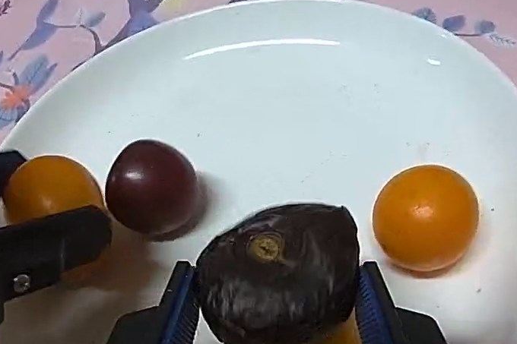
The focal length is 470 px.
Which of the dark round fruit located at x=153, y=182 or the dark wrinkled fruit located at x=280, y=278 could be slid left, as the camera sees it, without getting any closer to the other? the dark round fruit
From the camera's view, does putting your hand on the left side of the dark wrinkled fruit located at x=280, y=278 and pushing move the dark wrinkled fruit located at x=280, y=278 toward the dark round fruit located at x=153, y=182? no
If something moved straight from the lens to each object at the same pace, which trip, to the dark round fruit located at x=153, y=182 or the dark wrinkled fruit located at x=280, y=278, would be slower? the dark round fruit
